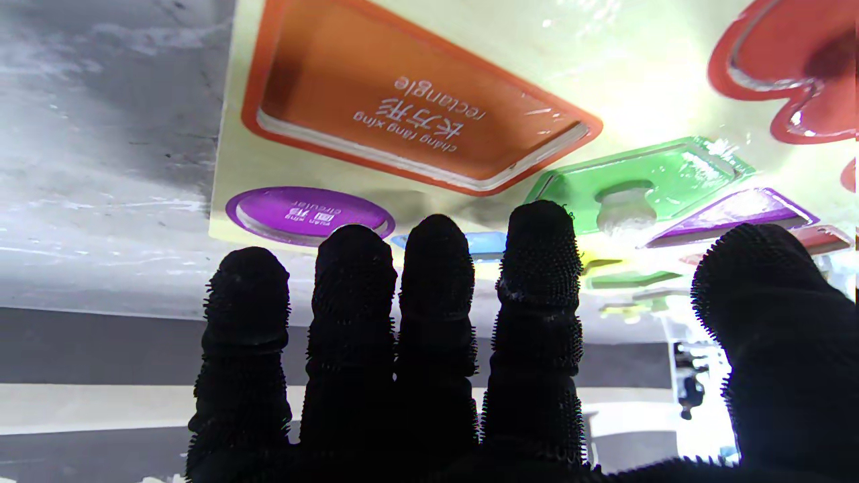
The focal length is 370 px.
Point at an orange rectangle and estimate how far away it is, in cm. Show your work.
Location: (417, 113)
Endpoints: (255, 53), (583, 144)
Size in the image = sqrt((583 - 255)**2 + (144 - 53)**2) = 340 px
Actual size ~ 6.3 cm
Depth = focal length * actual size / size in the image = 370 * 6.3 / 340 = 6.9 cm
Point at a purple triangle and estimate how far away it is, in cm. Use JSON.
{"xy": [731, 210], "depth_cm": 11.0}
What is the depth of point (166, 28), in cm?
5.4
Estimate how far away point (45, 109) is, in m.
0.07
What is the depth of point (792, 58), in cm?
5.5
